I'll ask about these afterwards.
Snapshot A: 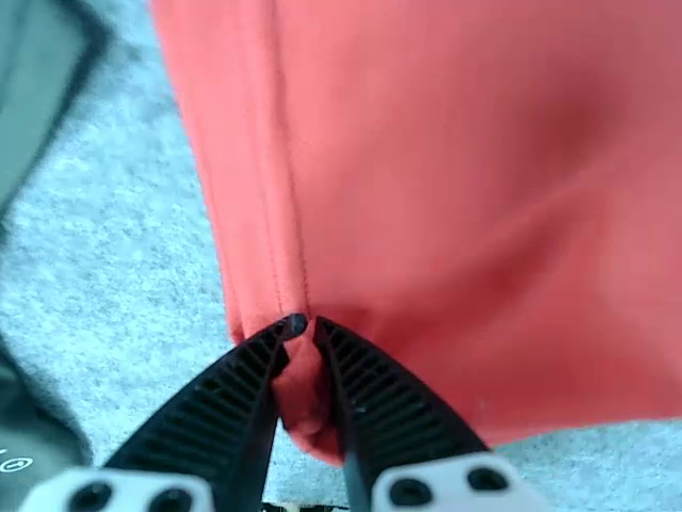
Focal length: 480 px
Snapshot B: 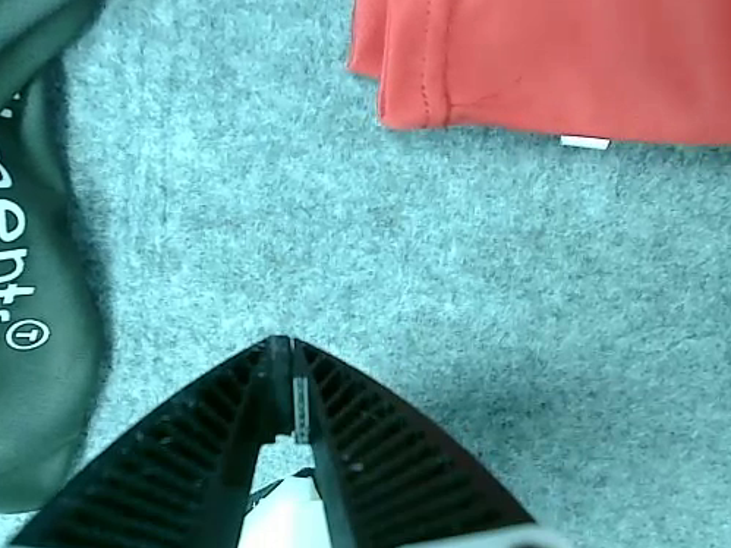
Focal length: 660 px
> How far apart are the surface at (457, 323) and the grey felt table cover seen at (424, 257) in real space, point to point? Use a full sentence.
The real-world distance between the surface at (457, 323) and the grey felt table cover seen at (424, 257) is approximately 3 centimeters.
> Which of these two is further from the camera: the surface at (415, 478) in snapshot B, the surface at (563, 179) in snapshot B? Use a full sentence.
Of the surface at (415, 478) in snapshot B and the surface at (563, 179) in snapshot B, the one sitting further away is the surface at (563, 179) in snapshot B.
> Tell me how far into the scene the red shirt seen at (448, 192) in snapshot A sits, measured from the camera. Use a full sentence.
Judging by eye, the red shirt seen at (448, 192) in snapshot A is 13 centimeters from the camera.
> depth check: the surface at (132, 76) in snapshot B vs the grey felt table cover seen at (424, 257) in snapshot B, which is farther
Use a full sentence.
Of the surface at (132, 76) in snapshot B and the grey felt table cover seen at (424, 257) in snapshot B, the more remote from the camera is the grey felt table cover seen at (424, 257) in snapshot B.
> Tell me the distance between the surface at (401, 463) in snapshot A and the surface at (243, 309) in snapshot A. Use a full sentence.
The estimated distance from the surface at (243, 309) in snapshot A to the surface at (401, 463) in snapshot A is 8 centimeters.
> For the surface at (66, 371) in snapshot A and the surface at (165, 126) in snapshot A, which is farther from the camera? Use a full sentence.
Comparing the surface at (66, 371) in snapshot A with the surface at (165, 126) in snapshot A, the object at greater depth is the surface at (66, 371) in snapshot A.
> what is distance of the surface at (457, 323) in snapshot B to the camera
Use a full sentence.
The range from the camera to the surface at (457, 323) in snapshot B is 23 centimeters.
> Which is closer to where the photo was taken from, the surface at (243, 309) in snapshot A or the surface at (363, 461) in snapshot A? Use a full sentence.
Between the surface at (243, 309) in snapshot A and the surface at (363, 461) in snapshot A, the one more in the foreground is the surface at (363, 461) in snapshot A.
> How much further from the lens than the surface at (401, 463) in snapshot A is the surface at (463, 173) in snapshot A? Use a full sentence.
Depth-wise, the surface at (463, 173) in snapshot A exceeds the surface at (401, 463) in snapshot A by 5 centimeters.
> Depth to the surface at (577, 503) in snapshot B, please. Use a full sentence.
Judging by eye, the surface at (577, 503) in snapshot B is 27 centimeters from the camera.
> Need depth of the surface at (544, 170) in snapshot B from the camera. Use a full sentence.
The surface at (544, 170) in snapshot B lies at roughly 21 centimeters from the camera.
